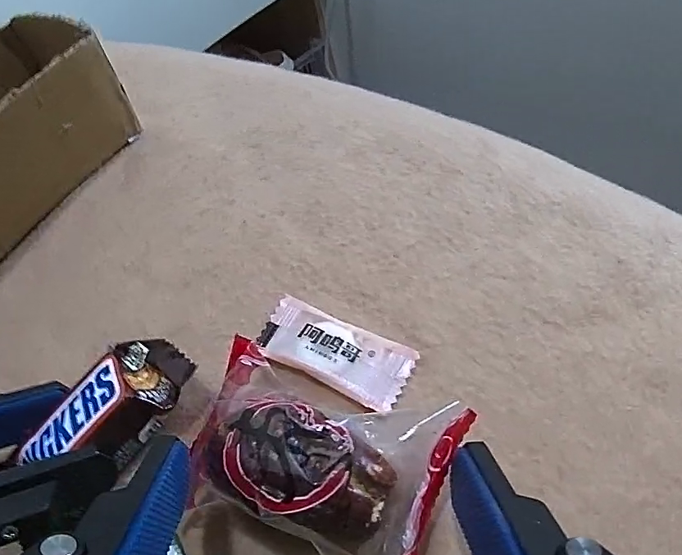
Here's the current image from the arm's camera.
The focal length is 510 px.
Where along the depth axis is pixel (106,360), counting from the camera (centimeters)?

roughly 14.7 cm

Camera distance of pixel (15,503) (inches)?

roughly 4.0 in

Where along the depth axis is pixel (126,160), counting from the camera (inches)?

roughly 9.1 in

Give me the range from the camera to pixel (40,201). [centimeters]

roughly 21.2 cm

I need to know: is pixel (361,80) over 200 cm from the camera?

nope

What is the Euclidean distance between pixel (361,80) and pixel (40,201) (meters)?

roughly 0.690 m

